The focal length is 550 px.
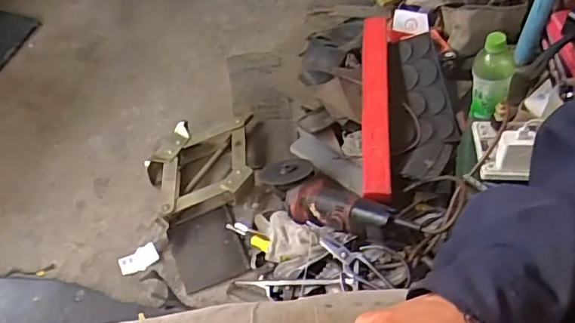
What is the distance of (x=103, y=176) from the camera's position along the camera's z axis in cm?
100.1

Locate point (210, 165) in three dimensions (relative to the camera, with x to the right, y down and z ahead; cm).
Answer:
(-13.7, 0.7, 98.1)

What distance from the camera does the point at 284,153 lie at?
0.963m

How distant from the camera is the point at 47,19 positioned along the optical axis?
1207 mm

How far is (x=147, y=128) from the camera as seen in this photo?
1044mm

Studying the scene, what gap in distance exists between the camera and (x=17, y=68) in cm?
111.7

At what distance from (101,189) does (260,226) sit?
0.306 meters

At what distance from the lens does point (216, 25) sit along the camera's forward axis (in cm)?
115.4

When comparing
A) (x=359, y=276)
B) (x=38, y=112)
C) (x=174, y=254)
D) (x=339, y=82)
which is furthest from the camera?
(x=38, y=112)

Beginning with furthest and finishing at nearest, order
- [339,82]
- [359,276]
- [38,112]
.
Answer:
[38,112] → [339,82] → [359,276]

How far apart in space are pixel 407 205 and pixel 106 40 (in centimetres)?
74.4

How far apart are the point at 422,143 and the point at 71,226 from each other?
1.975 feet

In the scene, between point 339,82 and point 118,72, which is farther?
point 118,72

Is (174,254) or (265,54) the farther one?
(265,54)

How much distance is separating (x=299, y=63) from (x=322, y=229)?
0.379 meters

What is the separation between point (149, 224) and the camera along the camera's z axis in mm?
931

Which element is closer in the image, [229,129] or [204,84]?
[229,129]

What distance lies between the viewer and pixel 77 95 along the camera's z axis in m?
1.113

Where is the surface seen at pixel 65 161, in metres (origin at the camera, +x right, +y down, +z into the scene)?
(-0.415, -0.001, 1.035)

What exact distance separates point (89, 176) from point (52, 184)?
64mm

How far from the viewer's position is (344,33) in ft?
3.600

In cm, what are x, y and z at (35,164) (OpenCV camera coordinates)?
(-47.4, 0.5, 104.1)

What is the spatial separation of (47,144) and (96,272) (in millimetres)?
313
